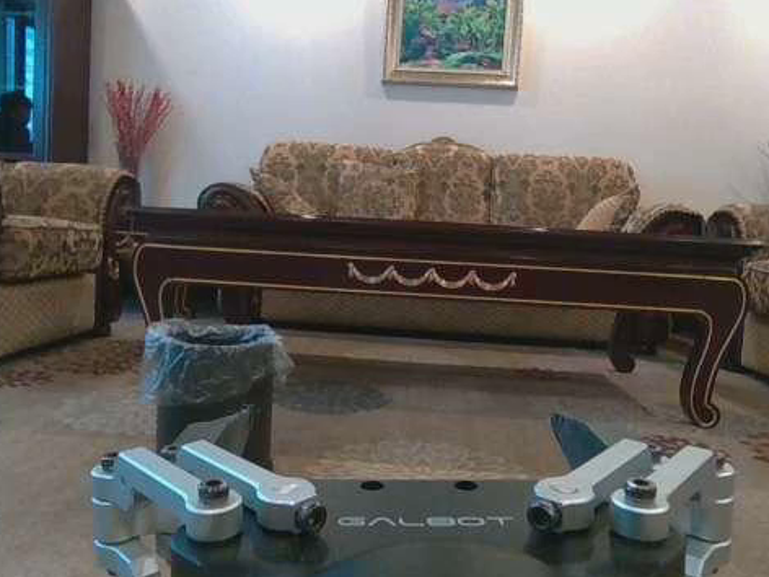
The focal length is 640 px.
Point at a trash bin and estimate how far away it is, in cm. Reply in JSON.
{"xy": [210, 372], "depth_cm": 113.1}
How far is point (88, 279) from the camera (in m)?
2.37
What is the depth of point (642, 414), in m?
1.82
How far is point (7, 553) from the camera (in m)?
0.89
